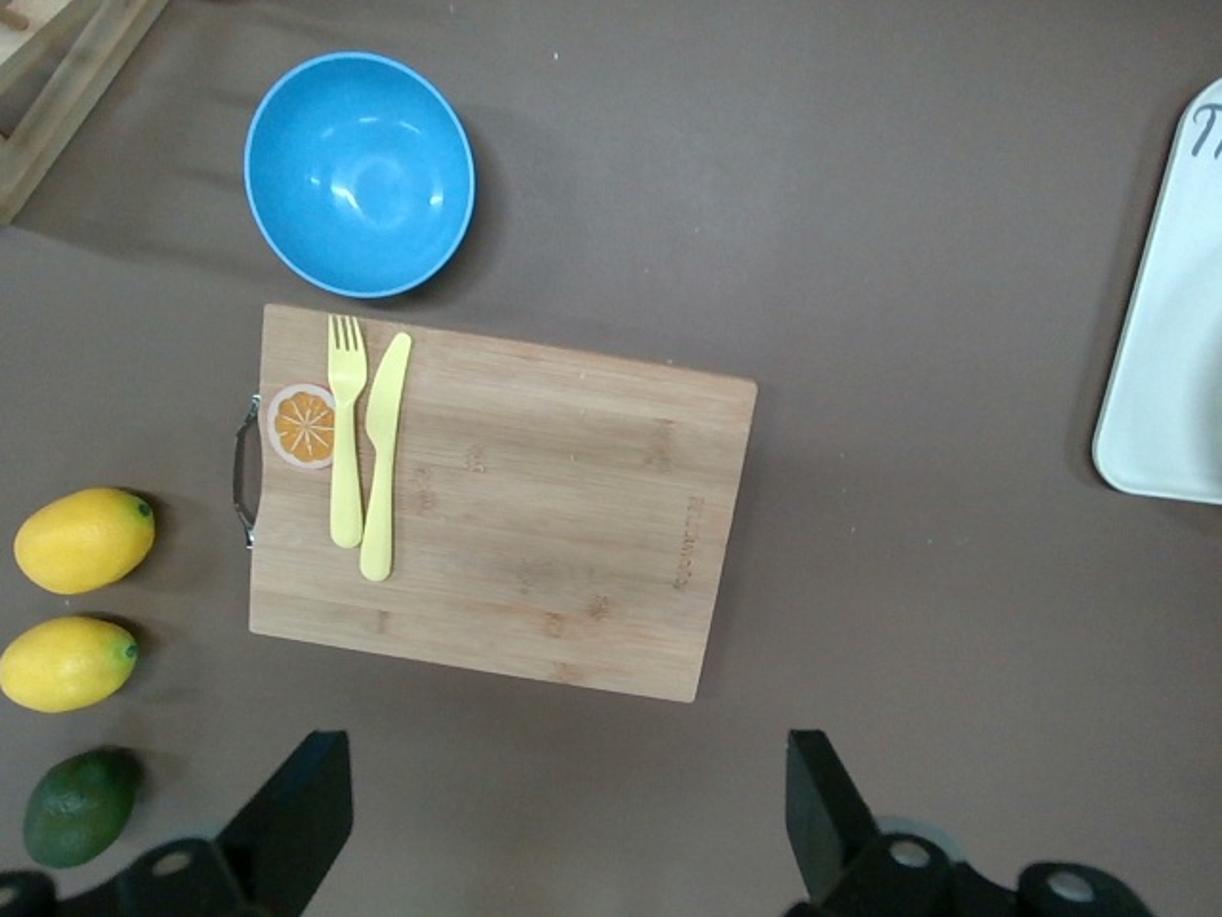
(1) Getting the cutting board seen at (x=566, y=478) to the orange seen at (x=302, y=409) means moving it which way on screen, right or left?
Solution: Left.
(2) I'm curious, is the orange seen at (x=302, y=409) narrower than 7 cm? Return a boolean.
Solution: True
